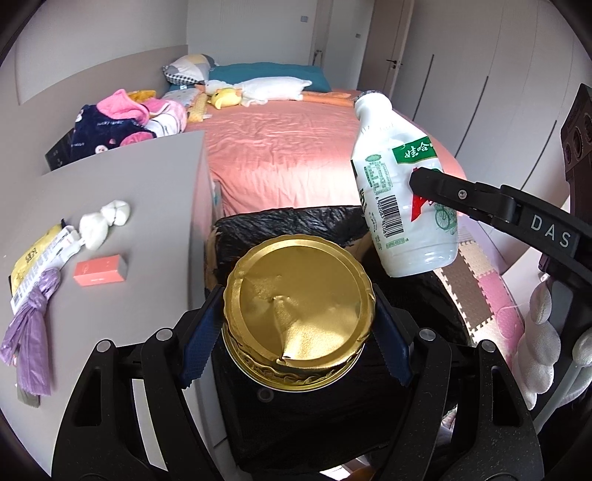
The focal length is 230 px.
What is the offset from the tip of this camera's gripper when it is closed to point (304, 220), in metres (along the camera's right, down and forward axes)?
(0.012, -0.063, 0.272)

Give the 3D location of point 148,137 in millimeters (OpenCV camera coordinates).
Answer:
(-394, -262, 467)

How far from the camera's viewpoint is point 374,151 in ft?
0.494

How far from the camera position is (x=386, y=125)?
0.471 feet

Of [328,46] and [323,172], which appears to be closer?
[323,172]

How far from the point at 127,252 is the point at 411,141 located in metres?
0.287

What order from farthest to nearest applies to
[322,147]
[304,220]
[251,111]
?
[251,111] > [322,147] > [304,220]

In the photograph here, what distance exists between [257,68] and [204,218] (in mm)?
1745

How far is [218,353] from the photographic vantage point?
236 millimetres

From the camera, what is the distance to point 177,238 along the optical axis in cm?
22.3

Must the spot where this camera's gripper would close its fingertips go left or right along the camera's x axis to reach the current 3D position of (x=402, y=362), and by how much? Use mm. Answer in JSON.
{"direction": "right", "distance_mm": 37}

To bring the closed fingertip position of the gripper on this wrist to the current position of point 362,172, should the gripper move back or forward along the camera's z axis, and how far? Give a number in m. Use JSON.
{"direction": "forward", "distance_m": 0.023}

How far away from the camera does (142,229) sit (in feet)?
0.730

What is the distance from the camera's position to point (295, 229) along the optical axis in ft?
1.330

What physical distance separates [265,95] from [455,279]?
1.726 meters

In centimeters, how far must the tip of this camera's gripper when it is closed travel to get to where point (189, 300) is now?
11.1

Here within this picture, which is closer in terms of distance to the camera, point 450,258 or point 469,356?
point 469,356

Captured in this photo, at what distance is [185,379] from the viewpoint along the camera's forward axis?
0.060 m

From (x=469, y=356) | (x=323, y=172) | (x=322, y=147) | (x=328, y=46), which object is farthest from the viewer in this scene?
(x=328, y=46)

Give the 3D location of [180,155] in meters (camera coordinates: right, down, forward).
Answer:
(-0.197, -0.136, 0.331)

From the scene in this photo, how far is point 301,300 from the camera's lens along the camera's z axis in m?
0.093

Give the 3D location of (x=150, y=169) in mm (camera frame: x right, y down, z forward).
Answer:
(-236, -108, 300)

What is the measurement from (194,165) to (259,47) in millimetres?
2812

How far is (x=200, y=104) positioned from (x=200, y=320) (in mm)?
1519

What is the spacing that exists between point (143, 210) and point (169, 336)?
0.239 metres

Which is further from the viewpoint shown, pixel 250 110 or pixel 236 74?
pixel 236 74

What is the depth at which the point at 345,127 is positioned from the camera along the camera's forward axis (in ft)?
3.906
